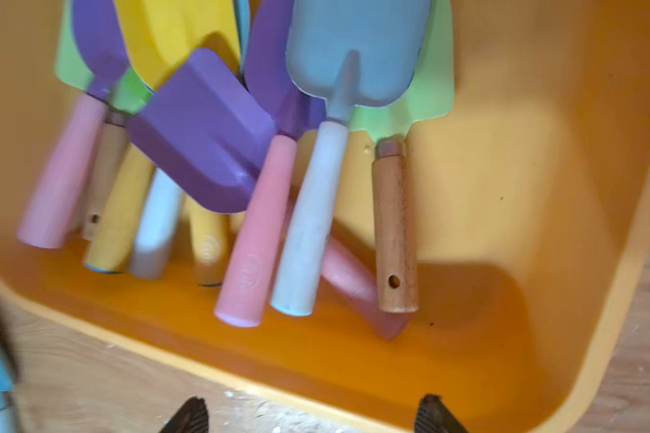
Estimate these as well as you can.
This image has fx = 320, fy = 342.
[request] Forward distance along the tool axis, fingertips to the purple shovel at column 46, row 219, in m?
[reply] approximately 0.135 m
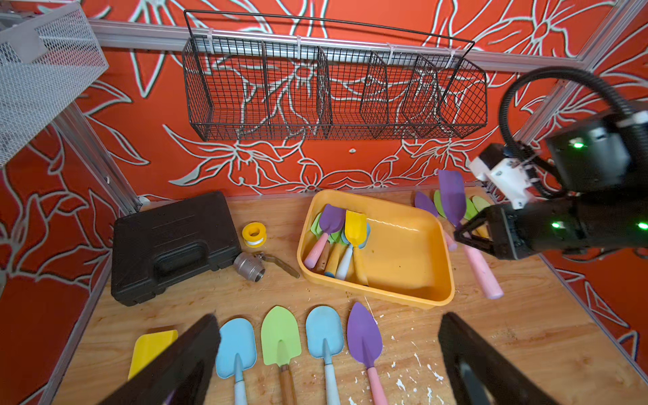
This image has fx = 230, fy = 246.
[request] Forward distance along the tool axis, fingertips to the purple shovel at column 363, row 336, in m?
[reply] approximately 0.231 m
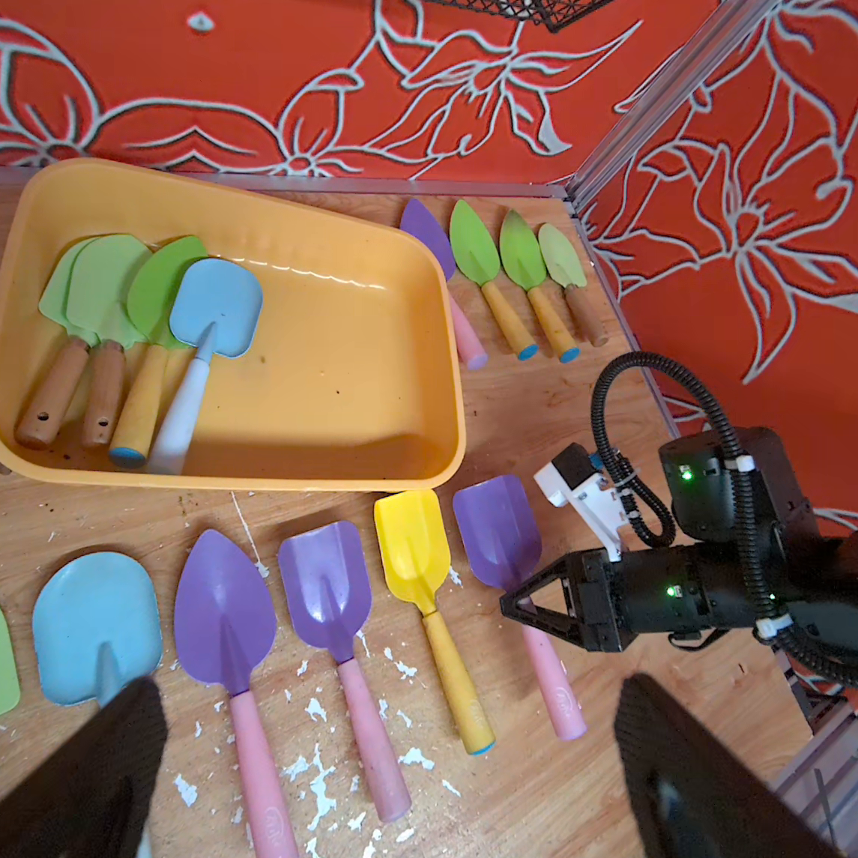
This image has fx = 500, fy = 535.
[request] Forward distance along the tool axis, fingertips to the blue shovel at column 96, row 609, in m?
[reply] approximately 0.191 m
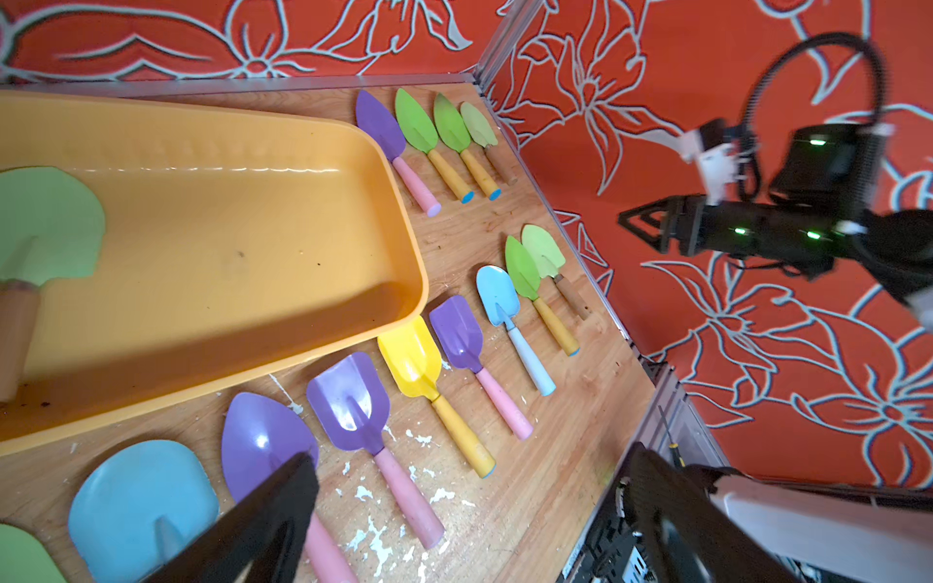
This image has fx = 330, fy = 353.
[request] Forward distance along the tool axis, fingertips to the shovel at column 455, row 322, in m?
[reply] approximately 0.318 m
